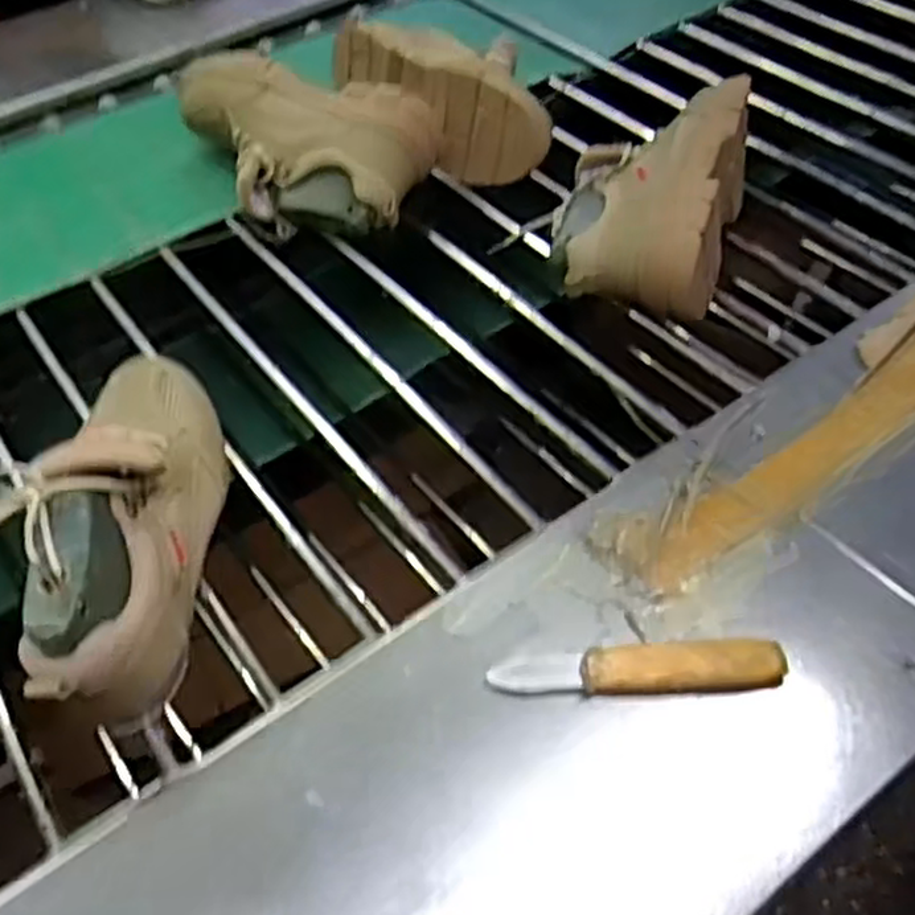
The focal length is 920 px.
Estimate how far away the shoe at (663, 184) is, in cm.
80.0
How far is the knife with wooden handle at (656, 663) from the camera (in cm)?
51.7
